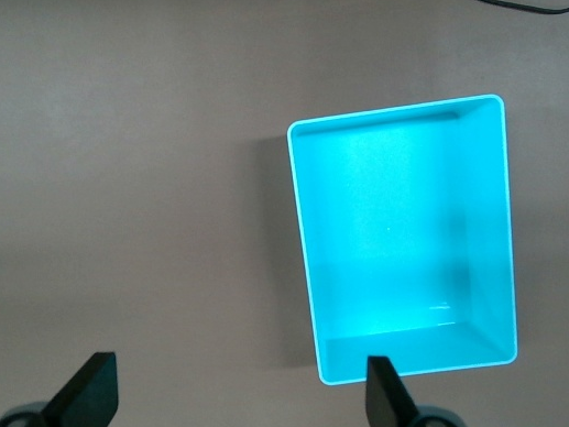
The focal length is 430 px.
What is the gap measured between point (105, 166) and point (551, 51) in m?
0.617

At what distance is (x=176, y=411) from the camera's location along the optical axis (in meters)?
0.638

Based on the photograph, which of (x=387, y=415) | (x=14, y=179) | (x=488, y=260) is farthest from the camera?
(x=14, y=179)

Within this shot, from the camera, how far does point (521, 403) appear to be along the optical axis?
636mm

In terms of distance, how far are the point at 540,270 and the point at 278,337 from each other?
0.382 m

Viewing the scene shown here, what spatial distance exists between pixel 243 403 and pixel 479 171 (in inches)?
18.33

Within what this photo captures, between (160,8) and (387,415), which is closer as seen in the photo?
(387,415)

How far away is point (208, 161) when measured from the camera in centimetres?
58.1

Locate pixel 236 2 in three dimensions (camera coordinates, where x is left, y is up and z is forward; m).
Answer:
(0.063, 0.276, 0.550)

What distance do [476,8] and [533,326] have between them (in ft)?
1.466

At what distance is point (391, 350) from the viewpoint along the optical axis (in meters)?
0.570

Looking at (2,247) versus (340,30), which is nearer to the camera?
(340,30)

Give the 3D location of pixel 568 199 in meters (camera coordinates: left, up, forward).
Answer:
(-0.389, 0.019, 0.590)

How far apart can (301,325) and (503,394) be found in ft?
1.043

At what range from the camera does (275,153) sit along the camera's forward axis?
0.580m

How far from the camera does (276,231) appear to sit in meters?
0.596

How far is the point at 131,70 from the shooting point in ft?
1.845

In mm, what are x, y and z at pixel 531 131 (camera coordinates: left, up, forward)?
(-331, 110, 575)

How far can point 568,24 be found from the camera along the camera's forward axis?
0.555 m

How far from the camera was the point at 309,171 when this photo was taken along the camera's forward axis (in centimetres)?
58.1

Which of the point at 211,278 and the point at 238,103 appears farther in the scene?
the point at 211,278

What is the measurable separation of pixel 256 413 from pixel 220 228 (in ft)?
0.940

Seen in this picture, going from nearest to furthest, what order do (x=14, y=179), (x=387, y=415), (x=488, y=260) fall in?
(x=387, y=415), (x=488, y=260), (x=14, y=179)
